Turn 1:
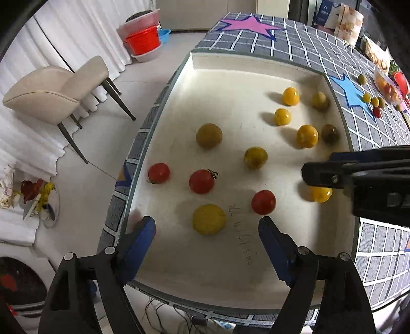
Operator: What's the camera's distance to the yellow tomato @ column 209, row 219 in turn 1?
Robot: 0.120m
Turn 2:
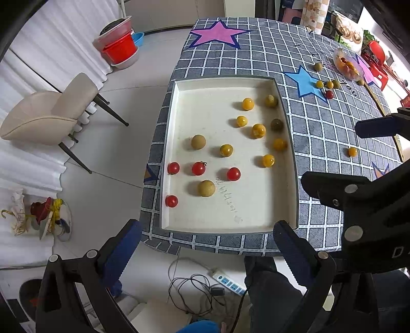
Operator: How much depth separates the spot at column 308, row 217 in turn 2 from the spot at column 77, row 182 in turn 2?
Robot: 0.740m
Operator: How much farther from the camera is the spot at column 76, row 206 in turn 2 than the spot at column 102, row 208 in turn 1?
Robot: 0.165m
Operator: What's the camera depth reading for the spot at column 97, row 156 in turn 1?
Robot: 0.877m
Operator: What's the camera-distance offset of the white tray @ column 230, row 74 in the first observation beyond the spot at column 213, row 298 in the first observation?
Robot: 0.092m
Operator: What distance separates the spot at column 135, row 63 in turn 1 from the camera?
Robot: 1.190m
